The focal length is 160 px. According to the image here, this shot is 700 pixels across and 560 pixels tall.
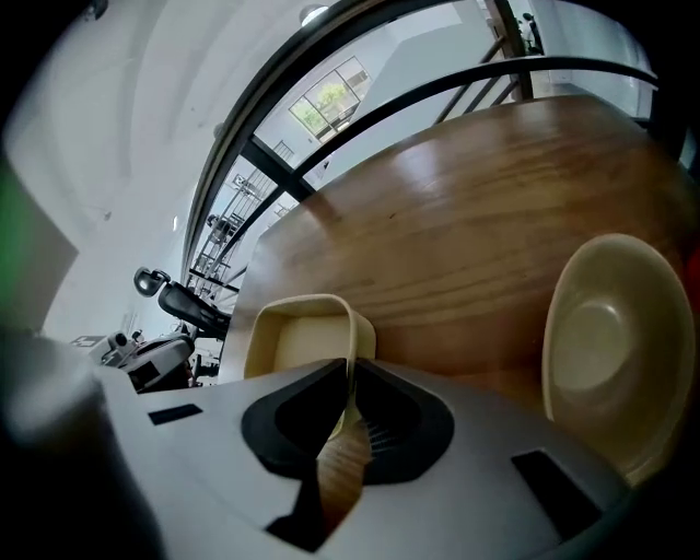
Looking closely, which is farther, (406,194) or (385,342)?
(406,194)

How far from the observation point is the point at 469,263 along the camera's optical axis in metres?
0.114

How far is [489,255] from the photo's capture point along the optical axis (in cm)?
10.6

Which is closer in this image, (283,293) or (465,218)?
(465,218)

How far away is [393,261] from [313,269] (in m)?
0.124

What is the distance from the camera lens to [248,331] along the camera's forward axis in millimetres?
299

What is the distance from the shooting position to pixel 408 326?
12.7cm

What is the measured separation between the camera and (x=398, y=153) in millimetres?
234

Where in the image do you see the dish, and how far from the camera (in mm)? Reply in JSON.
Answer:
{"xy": [293, 334], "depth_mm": 187}

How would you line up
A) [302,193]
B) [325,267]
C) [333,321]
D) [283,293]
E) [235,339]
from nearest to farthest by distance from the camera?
[333,321]
[325,267]
[283,293]
[235,339]
[302,193]

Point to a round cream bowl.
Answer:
(604, 349)

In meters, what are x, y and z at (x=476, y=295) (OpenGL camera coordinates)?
(0.094, -0.012, -0.103)

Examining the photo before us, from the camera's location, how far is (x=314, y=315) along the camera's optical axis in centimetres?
17.5

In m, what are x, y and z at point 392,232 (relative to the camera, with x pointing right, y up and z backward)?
(0.049, 0.052, -0.176)

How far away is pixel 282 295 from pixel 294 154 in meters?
6.496

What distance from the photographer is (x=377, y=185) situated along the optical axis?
229mm

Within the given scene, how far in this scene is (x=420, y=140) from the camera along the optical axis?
0.703ft

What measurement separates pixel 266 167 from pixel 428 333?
53.2 cm

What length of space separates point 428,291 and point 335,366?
0.301 ft
